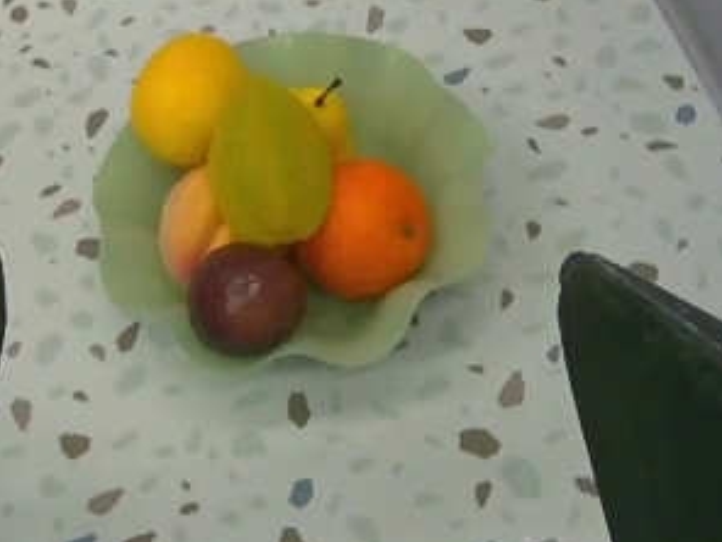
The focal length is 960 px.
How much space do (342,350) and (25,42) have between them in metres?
0.379

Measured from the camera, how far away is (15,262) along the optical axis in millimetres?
602

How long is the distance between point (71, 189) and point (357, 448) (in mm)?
260

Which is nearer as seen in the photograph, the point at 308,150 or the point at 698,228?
the point at 308,150

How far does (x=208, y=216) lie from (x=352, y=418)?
5.29 inches

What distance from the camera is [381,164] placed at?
1.720 feet

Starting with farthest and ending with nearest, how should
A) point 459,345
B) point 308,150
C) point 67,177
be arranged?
1. point 67,177
2. point 459,345
3. point 308,150

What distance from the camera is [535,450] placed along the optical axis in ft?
1.690

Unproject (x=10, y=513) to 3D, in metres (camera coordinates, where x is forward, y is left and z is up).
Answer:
(0.525, 0.191, -0.131)

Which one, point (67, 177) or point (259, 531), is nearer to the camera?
point (259, 531)

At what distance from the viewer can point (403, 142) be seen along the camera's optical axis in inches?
22.51

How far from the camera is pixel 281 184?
48.1cm

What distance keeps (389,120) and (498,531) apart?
0.237 m

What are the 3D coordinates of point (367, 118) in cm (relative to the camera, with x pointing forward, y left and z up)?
(58.4, -0.3, 9.4)

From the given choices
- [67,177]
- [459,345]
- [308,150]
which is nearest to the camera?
[308,150]

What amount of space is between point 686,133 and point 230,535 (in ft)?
1.172

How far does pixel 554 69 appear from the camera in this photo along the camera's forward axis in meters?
0.630

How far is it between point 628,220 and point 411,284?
5.88 inches

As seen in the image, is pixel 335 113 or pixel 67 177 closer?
pixel 335 113

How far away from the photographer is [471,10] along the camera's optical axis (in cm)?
66.3

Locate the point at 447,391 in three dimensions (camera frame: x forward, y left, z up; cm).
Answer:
(53.5, -4.6, -6.4)

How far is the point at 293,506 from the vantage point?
0.513m

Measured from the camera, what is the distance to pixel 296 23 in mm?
675
